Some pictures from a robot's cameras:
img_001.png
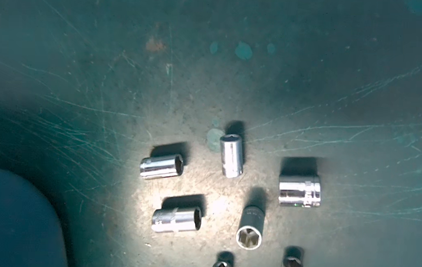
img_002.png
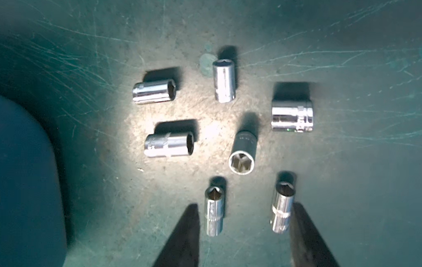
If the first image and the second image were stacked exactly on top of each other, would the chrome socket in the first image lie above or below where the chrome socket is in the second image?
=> below
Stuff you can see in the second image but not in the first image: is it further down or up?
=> down
